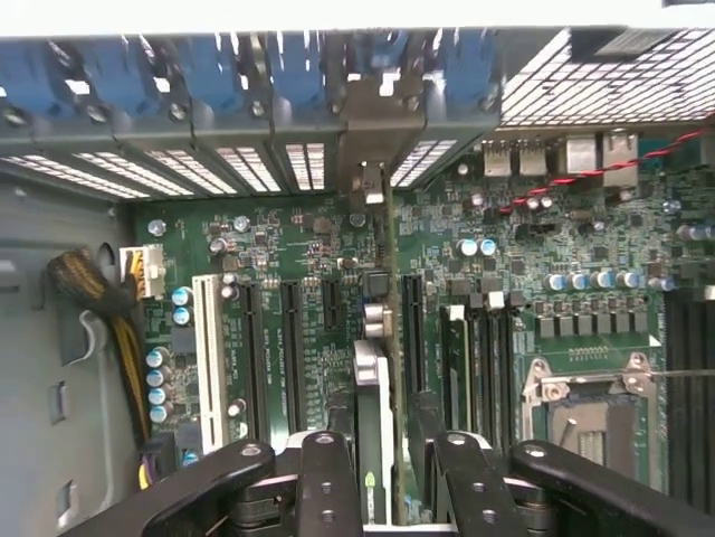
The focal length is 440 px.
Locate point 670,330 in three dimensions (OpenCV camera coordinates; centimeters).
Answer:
(17.2, 3.1, 23.7)

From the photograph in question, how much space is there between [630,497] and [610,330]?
0.562 ft

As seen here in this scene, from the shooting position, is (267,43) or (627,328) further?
(627,328)

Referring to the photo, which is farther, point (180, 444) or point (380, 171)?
point (180, 444)

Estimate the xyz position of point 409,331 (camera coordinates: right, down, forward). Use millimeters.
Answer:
(27, 29, 225)

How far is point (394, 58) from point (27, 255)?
13.7 centimetres

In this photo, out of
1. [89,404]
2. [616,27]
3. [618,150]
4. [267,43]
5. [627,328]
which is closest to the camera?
[616,27]

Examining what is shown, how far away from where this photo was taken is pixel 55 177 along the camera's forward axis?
0.149 m

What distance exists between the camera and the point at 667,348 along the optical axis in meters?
0.238

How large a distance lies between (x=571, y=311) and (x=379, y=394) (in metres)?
0.142

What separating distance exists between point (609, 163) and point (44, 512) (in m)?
0.270

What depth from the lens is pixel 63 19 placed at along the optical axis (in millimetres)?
73

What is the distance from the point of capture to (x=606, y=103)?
169 millimetres

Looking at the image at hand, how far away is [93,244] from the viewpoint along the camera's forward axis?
0.190m

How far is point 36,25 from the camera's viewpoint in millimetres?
72

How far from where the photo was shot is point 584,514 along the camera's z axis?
87 mm

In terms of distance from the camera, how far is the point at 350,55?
0.360ft

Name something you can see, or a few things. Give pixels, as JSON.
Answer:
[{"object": "gpu", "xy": [375, 335]}]
